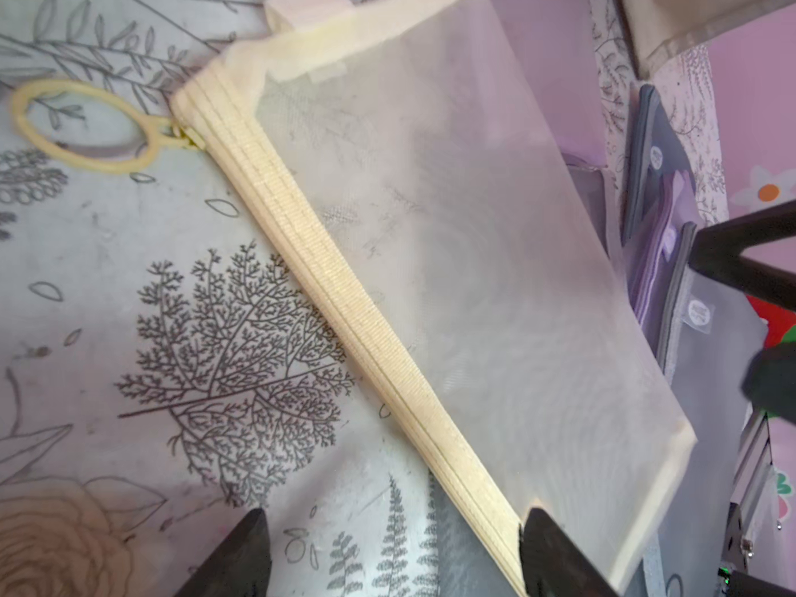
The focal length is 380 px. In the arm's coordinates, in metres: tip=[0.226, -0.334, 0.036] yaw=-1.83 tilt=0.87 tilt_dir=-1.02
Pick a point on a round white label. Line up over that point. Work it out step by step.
Round white label: at (698, 311)
Going straight down, the gripper lands at: (348, 493)
Gap right in the image ≈ 0.244 m
Gap up in the image ≈ 0.062 m
Image right, in the arm's axes = (cos(yaw), sin(yaw)) = (cos(-1.83), sin(-1.83)) = (-0.256, -0.967)
Image up, in the arm's axes = (-sin(yaw), cos(yaw)) = (0.967, -0.256)
Move = gap right · image right + gap up · image up = 0.244 · (-0.256, -0.967) + 0.062 · (0.967, -0.256) = (-0.003, -0.252) m
Target = tip + move = (0.226, -0.334) + (-0.003, -0.252) = (0.223, -0.586) m
Length of the move = √((-0.003)² + (-0.252)²) = 0.252 m
Lined up before moving (within 0.02 m)? 0.252 ≥ 0.02, so no
